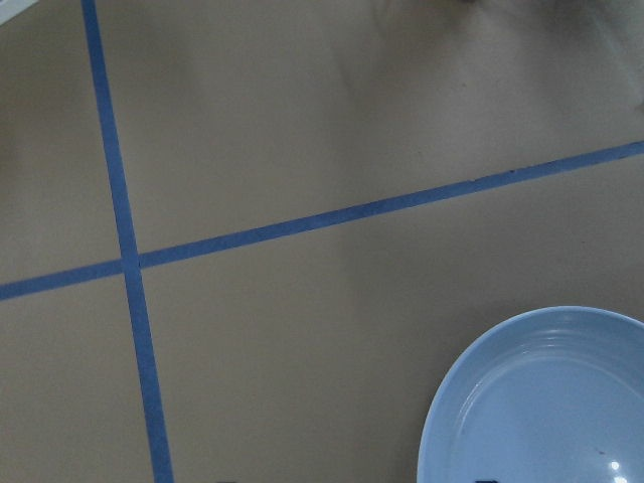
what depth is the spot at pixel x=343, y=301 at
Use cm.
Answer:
29.2 centimetres
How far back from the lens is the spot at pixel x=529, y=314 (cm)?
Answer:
27.0 centimetres
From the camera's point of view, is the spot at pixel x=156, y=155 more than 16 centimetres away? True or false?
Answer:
True
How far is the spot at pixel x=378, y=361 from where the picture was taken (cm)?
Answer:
28.2 centimetres
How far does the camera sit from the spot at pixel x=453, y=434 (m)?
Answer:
0.265 metres
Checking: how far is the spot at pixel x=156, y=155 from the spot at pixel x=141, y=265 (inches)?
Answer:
3.0 inches
